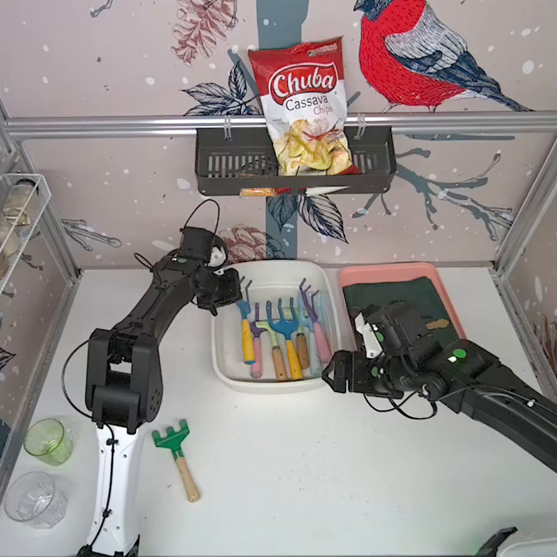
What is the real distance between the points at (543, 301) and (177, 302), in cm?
91.4
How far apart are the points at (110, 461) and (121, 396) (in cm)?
9.6
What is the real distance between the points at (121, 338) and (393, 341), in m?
0.378
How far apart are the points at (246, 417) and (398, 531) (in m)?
0.360
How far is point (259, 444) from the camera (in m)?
0.913
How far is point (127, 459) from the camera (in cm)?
63.2
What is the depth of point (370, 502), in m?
0.843
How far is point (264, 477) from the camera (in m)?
0.870
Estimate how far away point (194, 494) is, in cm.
83.0
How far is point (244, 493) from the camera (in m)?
0.853
